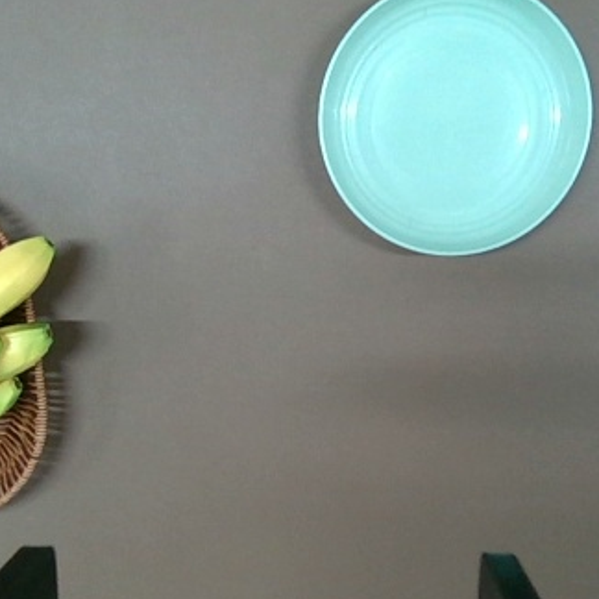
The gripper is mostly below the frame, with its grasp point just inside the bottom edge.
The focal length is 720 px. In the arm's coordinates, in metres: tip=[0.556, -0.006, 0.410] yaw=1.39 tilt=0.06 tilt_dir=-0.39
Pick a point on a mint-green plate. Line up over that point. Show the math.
Mint-green plate: pixel (453, 119)
Spot straight below the gripper: (308, 326)
Error right in the image ≈ 0.114 m
Error up in the image ≈ 0.157 m
Image right, in the arm's axes = (cos(yaw), sin(yaw)) = (cos(1.39), sin(1.39)) = (0.180, 0.984)
Image up, in the arm's axes = (-sin(yaw), cos(yaw)) = (-0.984, 0.180)
Move = error right × image right + error up × image up = 0.114 × (0.180, 0.984) + 0.157 × (-0.984, 0.180) = (-0.134, 0.140) m
Goal = tip + move = (0.556, -0.006) + (-0.134, 0.140) = (0.422, 0.134) m
Distance to move = √((-0.134)² + 0.140²) = 0.194 m
Lined up already (within 0.02 m)? 0.194 ≥ 0.02, so no
